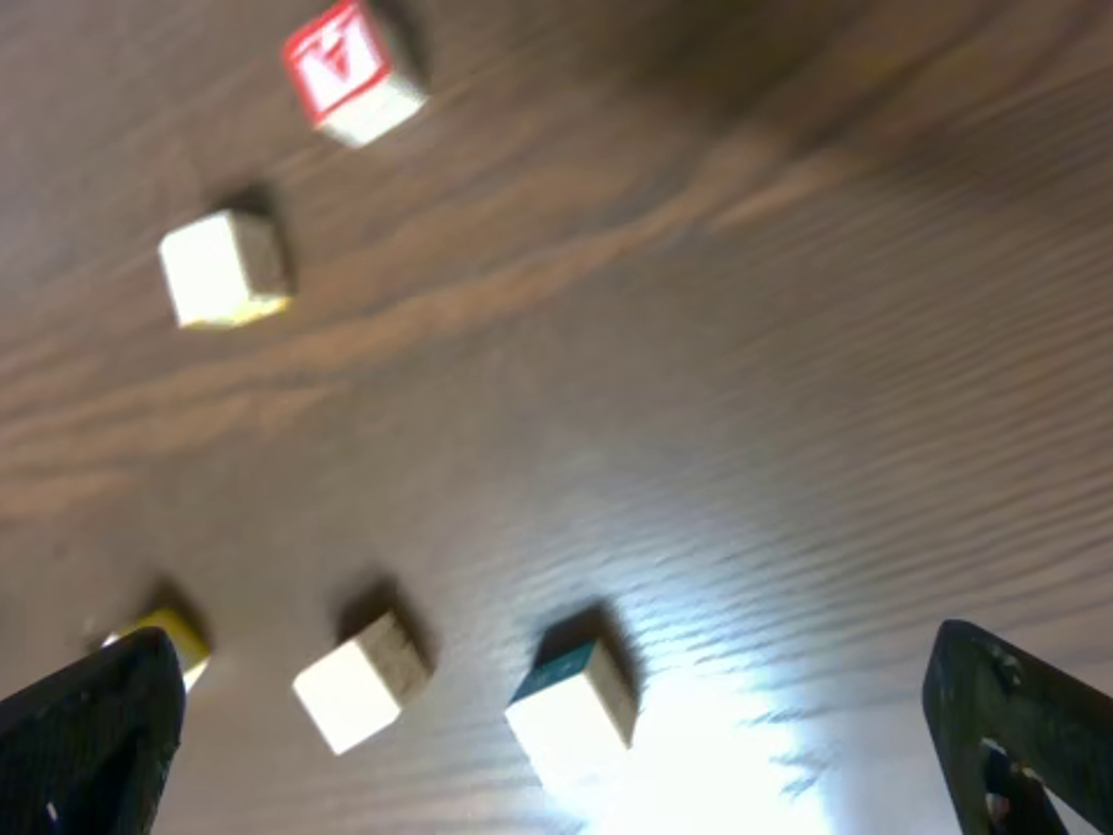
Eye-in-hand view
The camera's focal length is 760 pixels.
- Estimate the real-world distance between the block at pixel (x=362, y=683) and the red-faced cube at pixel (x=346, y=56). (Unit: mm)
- 207 millimetres.
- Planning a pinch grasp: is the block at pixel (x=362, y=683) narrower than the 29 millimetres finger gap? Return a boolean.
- False
